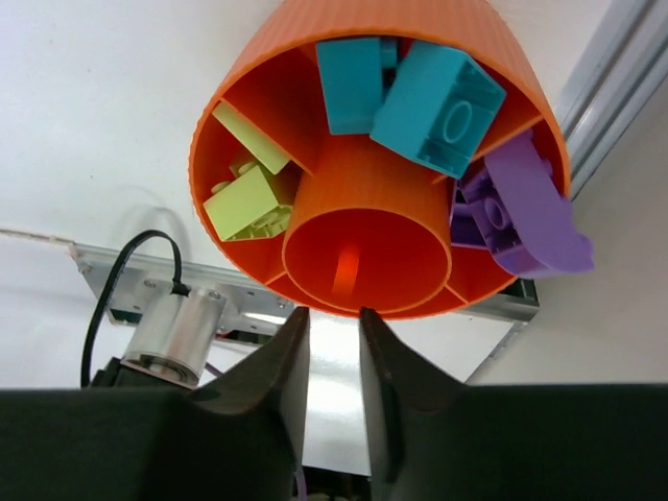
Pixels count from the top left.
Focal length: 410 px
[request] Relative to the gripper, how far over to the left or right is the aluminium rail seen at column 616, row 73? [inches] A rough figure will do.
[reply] From here, 6 in right.
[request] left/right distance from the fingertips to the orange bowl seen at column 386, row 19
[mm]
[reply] Roughly 16 mm right.
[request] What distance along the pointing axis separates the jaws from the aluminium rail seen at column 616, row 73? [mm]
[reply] Looks like 138 mm.
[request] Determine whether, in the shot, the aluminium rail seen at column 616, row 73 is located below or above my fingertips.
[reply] The aluminium rail seen at column 616, row 73 appears above the fingertips in the shot.
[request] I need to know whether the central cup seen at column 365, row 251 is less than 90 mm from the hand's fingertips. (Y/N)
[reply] Y
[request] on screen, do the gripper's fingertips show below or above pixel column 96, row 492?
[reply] The gripper's fingertips appear above pixel column 96, row 492 in the photo.
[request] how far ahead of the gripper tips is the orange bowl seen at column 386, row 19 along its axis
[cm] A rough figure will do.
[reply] 4 cm or so.
